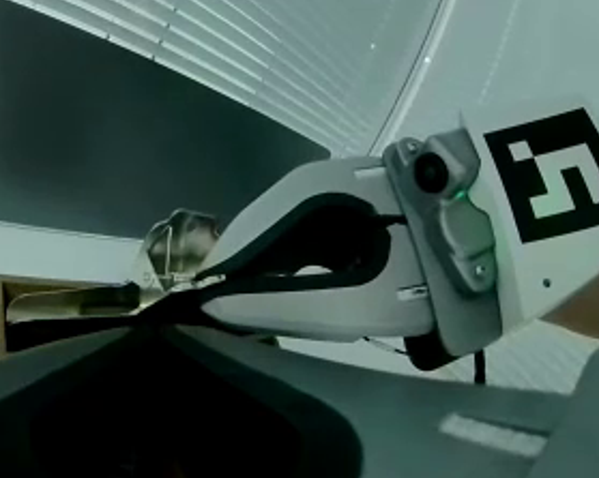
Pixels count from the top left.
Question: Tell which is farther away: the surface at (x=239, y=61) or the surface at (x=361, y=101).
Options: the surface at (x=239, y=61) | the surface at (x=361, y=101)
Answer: the surface at (x=361, y=101)

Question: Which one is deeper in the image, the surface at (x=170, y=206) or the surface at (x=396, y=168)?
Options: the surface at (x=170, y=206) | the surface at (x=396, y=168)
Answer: the surface at (x=170, y=206)

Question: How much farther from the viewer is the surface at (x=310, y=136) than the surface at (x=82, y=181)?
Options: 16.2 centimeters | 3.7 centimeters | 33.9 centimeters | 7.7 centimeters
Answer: 33.9 centimeters

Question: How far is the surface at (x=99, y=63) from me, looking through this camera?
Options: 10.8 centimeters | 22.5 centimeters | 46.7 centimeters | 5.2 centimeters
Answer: 22.5 centimeters

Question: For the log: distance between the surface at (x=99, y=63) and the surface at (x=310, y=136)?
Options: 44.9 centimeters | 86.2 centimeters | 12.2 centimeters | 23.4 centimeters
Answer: 44.9 centimeters

